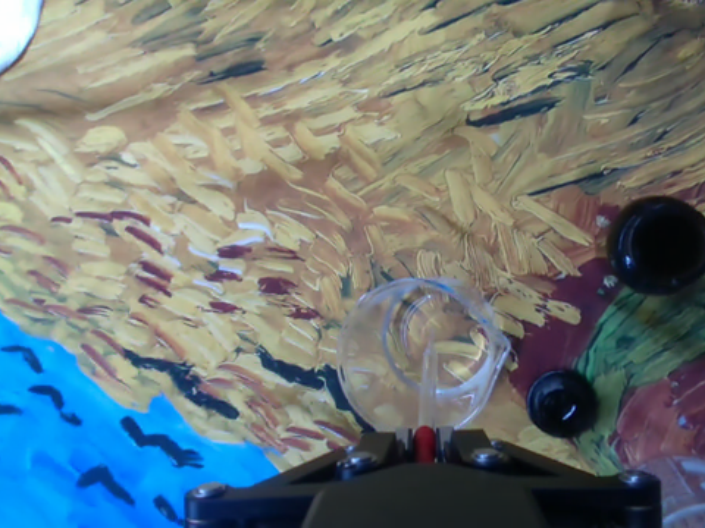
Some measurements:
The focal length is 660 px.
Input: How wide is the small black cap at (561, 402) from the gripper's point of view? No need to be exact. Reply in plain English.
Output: The real-world width of the small black cap at (561, 402) is close to 4 centimeters.
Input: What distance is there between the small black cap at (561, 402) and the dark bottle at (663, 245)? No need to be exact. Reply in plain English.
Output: Measured in 3D, the distance from the small black cap at (561, 402) to the dark bottle at (663, 245) is 13 centimeters.
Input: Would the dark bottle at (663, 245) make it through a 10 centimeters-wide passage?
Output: Yes
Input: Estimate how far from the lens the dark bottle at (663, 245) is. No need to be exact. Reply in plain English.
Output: The camera sees the dark bottle at (663, 245) at a depth of 34 centimeters.
